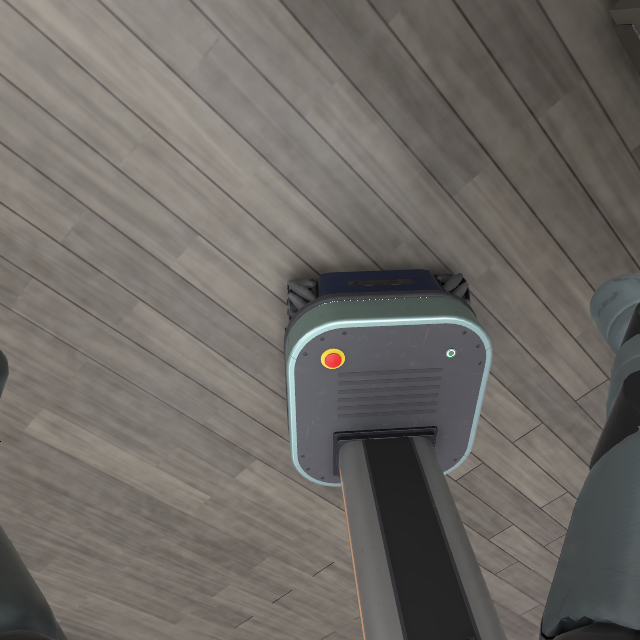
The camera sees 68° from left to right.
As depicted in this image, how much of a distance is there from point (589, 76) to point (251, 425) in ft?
3.728

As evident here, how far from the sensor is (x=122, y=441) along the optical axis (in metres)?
1.324

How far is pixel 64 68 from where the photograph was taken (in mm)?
858

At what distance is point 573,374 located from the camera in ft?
4.347

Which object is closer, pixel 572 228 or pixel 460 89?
pixel 460 89

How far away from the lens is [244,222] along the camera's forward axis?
1.029 metres

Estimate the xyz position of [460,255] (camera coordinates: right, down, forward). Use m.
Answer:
(0.331, -0.152, 1.110)

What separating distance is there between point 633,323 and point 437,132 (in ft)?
3.137

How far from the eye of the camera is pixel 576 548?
0.061 metres

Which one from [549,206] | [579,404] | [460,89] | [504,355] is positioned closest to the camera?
[460,89]

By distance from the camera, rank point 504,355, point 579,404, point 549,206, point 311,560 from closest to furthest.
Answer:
point 549,206, point 504,355, point 579,404, point 311,560

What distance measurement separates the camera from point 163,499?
1.457 metres

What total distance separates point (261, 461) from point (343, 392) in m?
0.560

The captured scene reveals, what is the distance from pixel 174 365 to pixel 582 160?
1.062 m

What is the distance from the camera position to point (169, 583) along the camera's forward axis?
1.681 meters

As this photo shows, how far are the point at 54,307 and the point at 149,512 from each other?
74.6 centimetres

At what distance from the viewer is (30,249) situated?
40.30 inches

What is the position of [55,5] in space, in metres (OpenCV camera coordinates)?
(-0.454, -0.540, 0.809)

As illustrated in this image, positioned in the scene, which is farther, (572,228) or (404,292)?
(572,228)

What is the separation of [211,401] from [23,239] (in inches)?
23.00

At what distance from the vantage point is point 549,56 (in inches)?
35.76

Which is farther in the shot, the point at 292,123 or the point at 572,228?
the point at 572,228

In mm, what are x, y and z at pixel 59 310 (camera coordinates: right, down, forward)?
(-609, -22, 1103)
